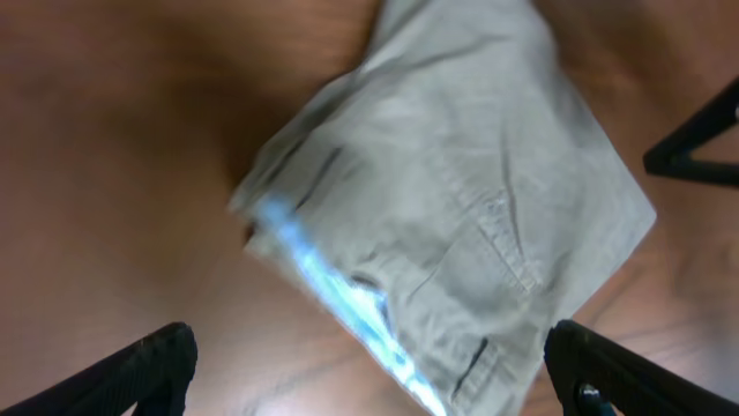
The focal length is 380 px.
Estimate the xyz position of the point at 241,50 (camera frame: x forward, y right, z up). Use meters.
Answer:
(0.246, -0.086, 0.105)

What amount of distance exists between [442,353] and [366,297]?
74 millimetres

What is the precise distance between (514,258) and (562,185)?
0.09 meters

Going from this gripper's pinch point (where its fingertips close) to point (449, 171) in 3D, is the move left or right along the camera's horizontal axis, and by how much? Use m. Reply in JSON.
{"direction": "right", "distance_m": 0.061}

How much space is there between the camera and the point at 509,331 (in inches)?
11.68

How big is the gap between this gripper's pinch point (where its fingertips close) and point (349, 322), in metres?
0.16

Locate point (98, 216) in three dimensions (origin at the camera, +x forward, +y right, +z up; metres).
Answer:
(0.205, -0.151, -0.004)

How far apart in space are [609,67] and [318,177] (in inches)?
13.47

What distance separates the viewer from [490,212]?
302mm

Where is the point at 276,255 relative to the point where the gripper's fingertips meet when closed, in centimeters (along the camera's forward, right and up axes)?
(14.3, -6.0, 0.4)

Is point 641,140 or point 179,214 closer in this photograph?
point 179,214

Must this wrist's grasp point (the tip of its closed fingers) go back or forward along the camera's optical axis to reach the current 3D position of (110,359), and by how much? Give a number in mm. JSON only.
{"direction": "back", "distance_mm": 23}

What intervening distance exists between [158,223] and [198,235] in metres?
0.02

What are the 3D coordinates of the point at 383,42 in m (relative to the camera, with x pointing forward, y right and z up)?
(0.288, 0.009, 0.128)

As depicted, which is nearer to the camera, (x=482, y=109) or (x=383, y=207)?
(x=383, y=207)

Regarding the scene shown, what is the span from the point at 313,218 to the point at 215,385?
0.11m

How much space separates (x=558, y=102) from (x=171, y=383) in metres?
0.37

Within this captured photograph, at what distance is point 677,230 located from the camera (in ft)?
1.32

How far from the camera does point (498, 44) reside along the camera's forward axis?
0.32 metres

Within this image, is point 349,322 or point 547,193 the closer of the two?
point 349,322

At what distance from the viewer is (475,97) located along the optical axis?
0.31 m

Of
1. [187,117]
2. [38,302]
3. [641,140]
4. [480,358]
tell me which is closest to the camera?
[38,302]

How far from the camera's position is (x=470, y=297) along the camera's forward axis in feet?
0.94

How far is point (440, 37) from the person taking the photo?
0.997 feet

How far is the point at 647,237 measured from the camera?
0.38m

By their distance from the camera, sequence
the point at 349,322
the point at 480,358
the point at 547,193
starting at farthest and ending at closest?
the point at 547,193 → the point at 480,358 → the point at 349,322

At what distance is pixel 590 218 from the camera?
353mm
